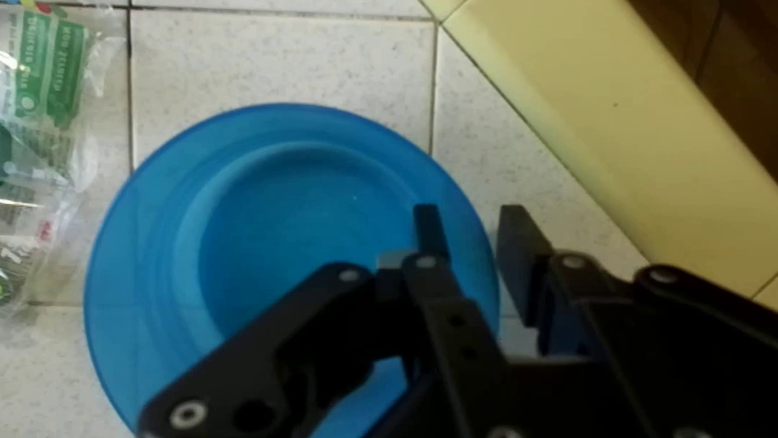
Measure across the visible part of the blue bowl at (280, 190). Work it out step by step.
True size ≈ 12.6 cm
Opposite edges: (84, 298), (462, 194)
Apparent size = sqrt((462 - 84)^2 + (298 - 194)^2) = 392 px
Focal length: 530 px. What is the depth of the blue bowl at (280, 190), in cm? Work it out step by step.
Depth = focal length * true size / apparent size = 530 * 12.6 / 392 = 17.0 cm
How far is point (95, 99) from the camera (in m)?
0.19
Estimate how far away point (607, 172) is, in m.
0.20
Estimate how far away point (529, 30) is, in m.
0.19
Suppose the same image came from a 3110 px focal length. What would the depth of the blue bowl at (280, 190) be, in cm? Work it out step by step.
Depth = focal length * true size / apparent size = 3110 * 12.6 / 392 = 100.0 cm
